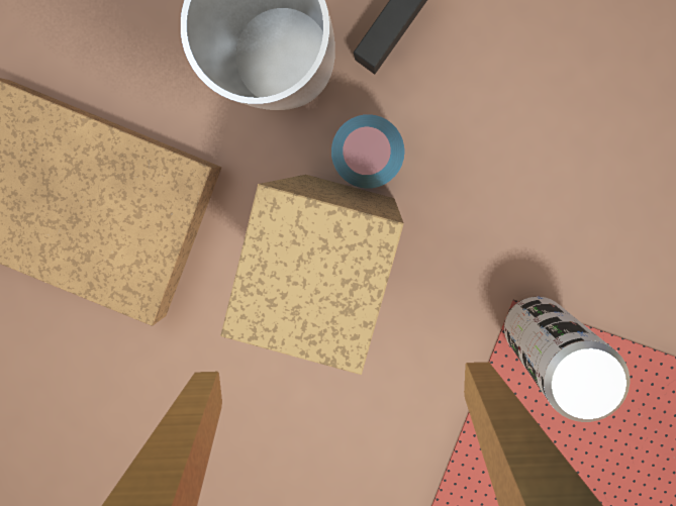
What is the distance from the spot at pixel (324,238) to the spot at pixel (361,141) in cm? 9.9
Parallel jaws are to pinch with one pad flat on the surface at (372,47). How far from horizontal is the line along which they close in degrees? 90
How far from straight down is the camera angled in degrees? 9
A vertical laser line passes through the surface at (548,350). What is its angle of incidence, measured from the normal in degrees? 90
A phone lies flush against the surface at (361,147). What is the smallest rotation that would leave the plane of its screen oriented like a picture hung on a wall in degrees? 90
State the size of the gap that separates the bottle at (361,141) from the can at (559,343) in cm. 14.8
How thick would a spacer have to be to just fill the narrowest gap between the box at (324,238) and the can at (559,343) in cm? 11.5
